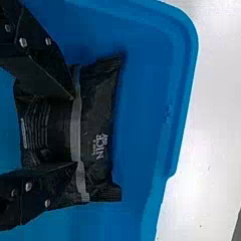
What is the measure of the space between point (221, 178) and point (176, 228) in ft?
0.30

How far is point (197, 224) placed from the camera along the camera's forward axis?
288 mm

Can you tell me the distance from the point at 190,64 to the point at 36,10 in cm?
10.8

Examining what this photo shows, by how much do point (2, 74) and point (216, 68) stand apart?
21.3 centimetres

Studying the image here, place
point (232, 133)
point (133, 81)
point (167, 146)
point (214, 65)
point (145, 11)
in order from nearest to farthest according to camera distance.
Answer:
point (145, 11) → point (167, 146) → point (133, 81) → point (214, 65) → point (232, 133)

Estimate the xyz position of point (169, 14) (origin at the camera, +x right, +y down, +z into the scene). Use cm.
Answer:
(3.1, -6.8, 13.6)

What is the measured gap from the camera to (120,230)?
21.2cm

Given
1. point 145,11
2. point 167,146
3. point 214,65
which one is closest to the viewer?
point 145,11

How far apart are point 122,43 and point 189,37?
0.06 metres

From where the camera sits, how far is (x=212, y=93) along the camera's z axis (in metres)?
0.24

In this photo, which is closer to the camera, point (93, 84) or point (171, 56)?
point (171, 56)

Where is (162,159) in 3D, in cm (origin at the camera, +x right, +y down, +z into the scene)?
(3.2, 3.0, 16.5)

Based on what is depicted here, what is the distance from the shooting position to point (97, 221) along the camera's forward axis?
239 mm

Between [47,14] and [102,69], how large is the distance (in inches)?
2.12

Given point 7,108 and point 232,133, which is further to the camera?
point 232,133

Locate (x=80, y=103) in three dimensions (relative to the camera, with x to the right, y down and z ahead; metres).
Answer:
(-0.029, -0.012, 0.167)

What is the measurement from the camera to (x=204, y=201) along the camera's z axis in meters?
0.28

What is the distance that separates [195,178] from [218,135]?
0.06m

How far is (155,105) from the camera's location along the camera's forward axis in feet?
0.55

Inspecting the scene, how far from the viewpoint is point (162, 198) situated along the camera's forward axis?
175mm

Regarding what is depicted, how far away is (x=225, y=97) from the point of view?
0.25 metres

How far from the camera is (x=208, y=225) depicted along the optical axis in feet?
0.97
